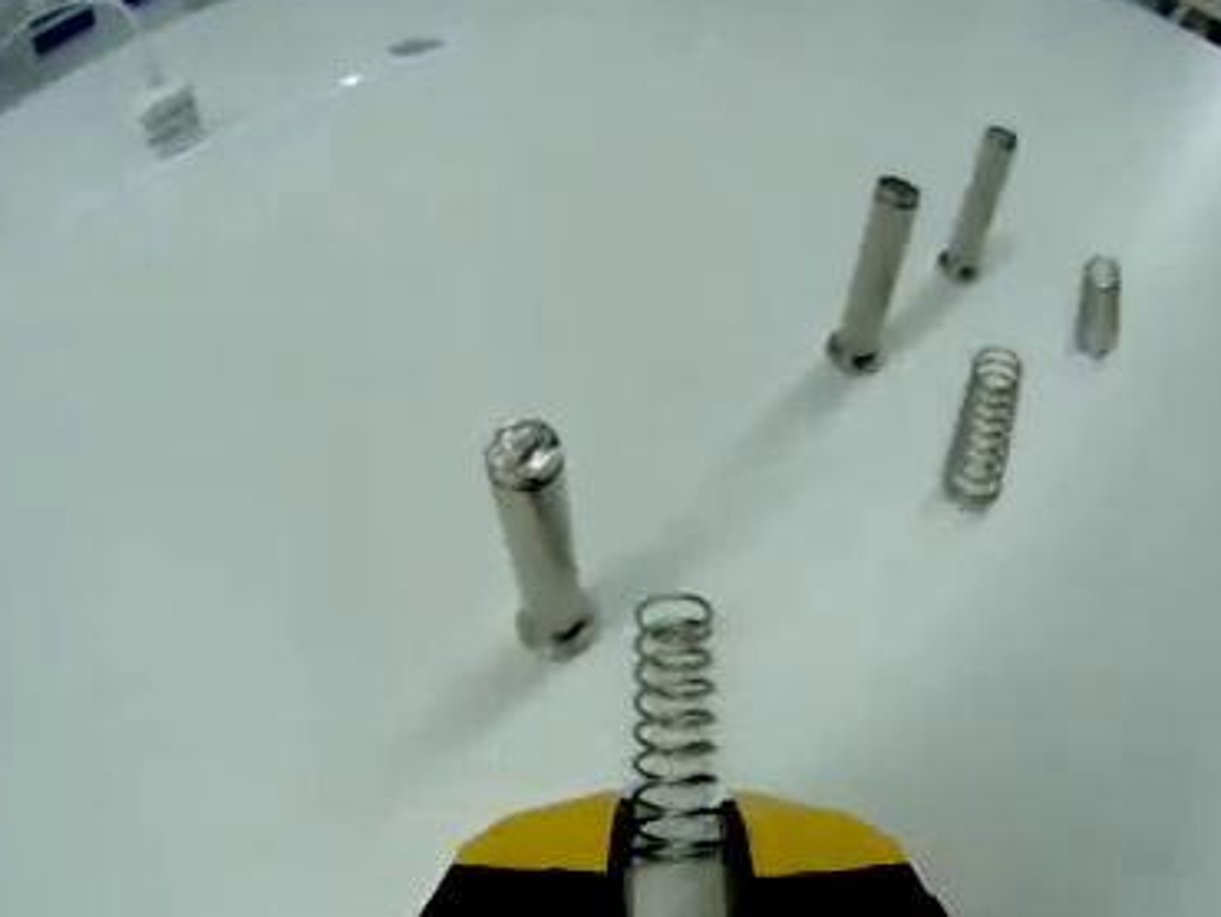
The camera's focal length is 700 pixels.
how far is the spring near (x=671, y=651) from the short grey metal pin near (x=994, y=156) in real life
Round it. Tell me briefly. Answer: My estimate is 18 centimeters.
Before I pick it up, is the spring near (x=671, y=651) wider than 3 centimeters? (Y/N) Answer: N
